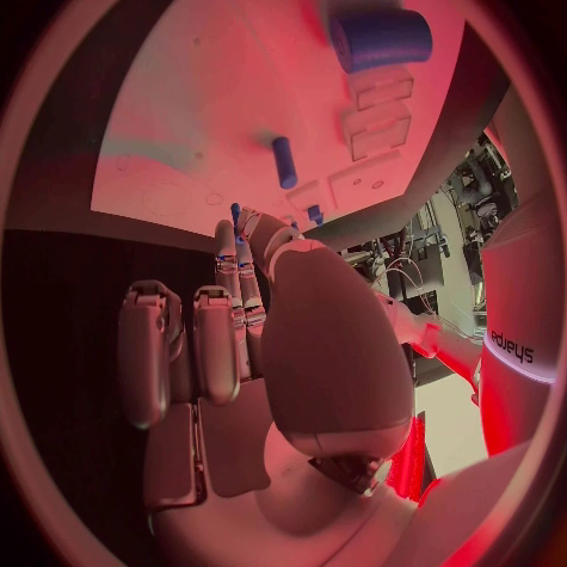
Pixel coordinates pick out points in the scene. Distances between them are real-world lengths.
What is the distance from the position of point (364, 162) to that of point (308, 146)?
9.1 centimetres

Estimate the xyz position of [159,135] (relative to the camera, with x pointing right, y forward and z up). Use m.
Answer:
(-0.100, 0.085, 0.096)

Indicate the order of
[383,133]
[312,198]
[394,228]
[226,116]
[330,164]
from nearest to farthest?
[226,116] < [383,133] < [330,164] < [312,198] < [394,228]

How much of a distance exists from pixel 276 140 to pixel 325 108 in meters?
0.05

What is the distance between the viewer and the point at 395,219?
0.45 m

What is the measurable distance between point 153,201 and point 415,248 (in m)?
1.79

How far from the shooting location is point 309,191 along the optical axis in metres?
0.22

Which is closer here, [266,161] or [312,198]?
[266,161]

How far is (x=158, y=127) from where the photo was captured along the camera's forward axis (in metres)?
0.08

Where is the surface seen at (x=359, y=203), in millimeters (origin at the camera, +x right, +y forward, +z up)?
(156, 292, 130)

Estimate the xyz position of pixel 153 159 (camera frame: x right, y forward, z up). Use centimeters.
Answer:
(-11.9, 10.1, 9.1)

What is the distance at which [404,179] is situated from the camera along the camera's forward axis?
0.749 ft

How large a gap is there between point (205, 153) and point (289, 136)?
81mm

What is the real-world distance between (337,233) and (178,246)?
0.43 meters

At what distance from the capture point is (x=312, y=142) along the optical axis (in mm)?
144

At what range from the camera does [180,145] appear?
0.10 metres

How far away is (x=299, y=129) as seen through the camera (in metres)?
0.12

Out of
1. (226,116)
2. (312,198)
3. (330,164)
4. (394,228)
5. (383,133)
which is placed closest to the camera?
(226,116)

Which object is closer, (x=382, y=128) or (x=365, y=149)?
(x=382, y=128)

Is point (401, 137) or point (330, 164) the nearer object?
point (401, 137)

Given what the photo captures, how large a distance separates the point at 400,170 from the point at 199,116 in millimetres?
284

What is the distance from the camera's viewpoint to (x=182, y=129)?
91 millimetres

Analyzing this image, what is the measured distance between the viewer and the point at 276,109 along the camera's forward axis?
0.333 ft
